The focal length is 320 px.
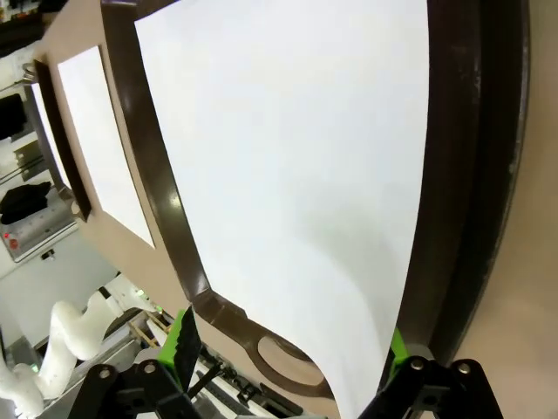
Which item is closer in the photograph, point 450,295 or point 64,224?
point 450,295

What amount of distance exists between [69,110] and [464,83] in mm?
585

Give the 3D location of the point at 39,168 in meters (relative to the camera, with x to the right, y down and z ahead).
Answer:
(-3.139, -0.651, 3.218)

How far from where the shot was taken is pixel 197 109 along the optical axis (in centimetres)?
21.6

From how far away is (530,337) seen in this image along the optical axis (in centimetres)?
12.9

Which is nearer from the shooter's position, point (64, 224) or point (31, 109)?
point (31, 109)

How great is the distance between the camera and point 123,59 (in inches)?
8.77

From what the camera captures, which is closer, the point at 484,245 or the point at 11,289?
the point at 484,245

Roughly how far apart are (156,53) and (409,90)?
0.636ft

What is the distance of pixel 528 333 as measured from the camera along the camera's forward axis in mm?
129

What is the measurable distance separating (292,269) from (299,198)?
0.217 feet

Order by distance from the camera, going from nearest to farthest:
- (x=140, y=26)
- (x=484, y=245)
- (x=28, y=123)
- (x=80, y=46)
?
1. (x=484, y=245)
2. (x=140, y=26)
3. (x=80, y=46)
4. (x=28, y=123)

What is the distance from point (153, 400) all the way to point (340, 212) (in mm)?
138

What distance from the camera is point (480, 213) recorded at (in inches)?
4.61

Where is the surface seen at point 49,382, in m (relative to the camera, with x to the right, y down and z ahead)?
(-0.770, 0.547, 0.737)

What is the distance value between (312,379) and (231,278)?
0.430 feet

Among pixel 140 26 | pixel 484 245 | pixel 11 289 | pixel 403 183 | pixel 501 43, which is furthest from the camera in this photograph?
pixel 11 289

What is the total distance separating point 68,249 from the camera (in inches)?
153.38

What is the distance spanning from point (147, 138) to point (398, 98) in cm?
22.2

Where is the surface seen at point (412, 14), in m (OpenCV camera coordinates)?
(0.053, -0.082, 0.100)

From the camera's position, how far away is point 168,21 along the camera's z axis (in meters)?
0.187

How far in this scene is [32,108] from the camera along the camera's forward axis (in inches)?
24.64

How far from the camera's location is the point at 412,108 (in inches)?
4.84
